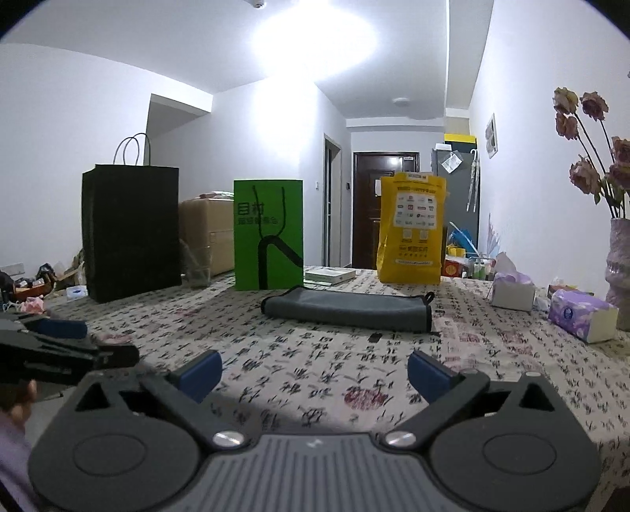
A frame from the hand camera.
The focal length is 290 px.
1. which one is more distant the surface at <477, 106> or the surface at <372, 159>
surface at <372, 159>
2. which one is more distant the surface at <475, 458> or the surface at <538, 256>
surface at <538, 256>
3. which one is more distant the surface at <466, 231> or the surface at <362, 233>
surface at <362, 233>
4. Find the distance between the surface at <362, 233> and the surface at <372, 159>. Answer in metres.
1.36
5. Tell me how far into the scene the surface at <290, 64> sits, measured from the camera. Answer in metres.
2.68
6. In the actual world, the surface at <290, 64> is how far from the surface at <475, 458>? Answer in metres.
3.70
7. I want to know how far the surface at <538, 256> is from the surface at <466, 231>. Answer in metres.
1.87
